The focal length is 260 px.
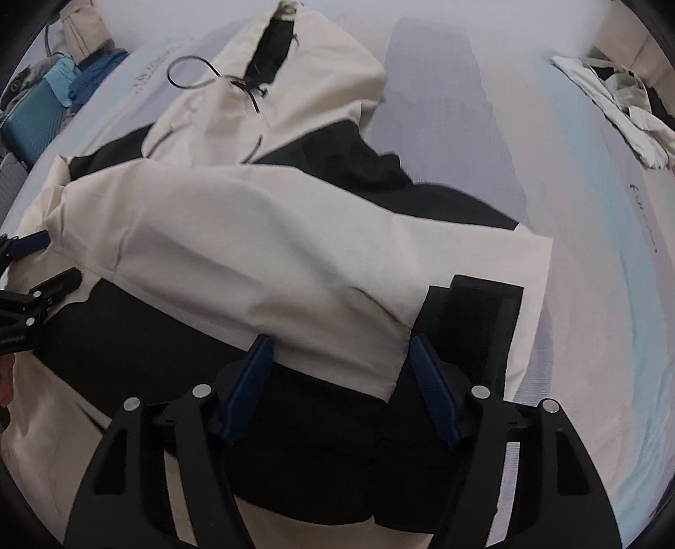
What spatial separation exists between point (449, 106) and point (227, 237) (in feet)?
0.889

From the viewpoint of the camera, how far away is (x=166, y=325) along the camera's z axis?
0.114m

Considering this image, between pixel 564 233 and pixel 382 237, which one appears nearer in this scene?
pixel 382 237

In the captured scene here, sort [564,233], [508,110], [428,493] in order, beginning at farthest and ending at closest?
[508,110]
[564,233]
[428,493]

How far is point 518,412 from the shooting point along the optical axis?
0.063 m

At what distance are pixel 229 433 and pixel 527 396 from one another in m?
0.155

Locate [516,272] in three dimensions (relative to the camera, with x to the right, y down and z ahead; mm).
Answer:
(93, -3, 118)

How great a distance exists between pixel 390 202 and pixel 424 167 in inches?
2.90

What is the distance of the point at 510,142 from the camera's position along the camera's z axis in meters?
0.211

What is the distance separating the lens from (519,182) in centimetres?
18.9

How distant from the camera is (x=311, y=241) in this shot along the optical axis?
4.45 inches

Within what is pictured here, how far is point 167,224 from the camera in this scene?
0.113 m

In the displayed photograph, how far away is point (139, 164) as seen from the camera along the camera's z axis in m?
0.120

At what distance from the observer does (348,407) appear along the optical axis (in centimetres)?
10.8

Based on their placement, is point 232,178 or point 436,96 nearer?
point 232,178

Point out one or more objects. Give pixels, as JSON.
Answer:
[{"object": "black drawcord", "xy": [169, 77]}]

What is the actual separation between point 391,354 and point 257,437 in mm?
73

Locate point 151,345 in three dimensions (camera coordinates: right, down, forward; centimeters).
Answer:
(-10.2, 3.6, 10.9)
